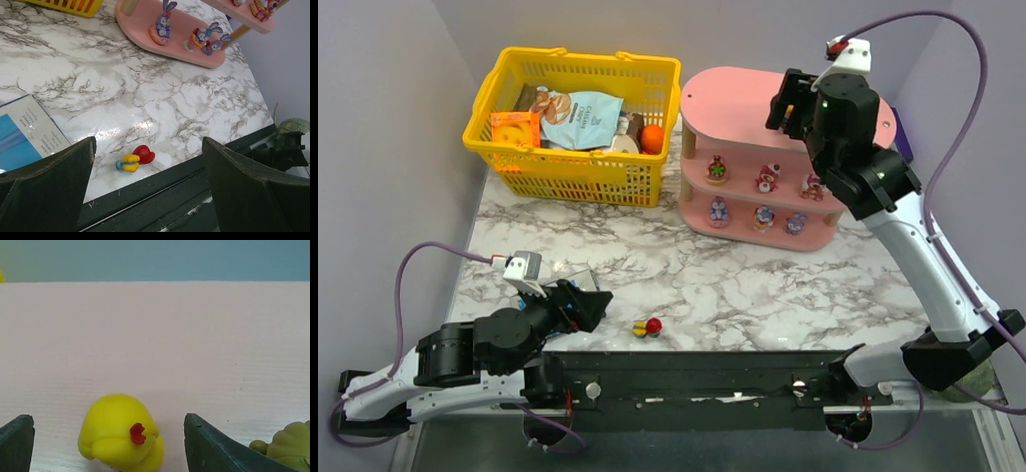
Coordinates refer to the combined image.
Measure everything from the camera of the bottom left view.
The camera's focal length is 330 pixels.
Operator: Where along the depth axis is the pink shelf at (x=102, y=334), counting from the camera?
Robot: 23.0 centimeters
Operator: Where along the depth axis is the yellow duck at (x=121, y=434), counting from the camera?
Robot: 14.1 centimeters
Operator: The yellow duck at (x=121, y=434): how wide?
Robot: 3.3 centimeters
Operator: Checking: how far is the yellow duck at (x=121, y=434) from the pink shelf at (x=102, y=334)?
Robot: 10.5 centimeters
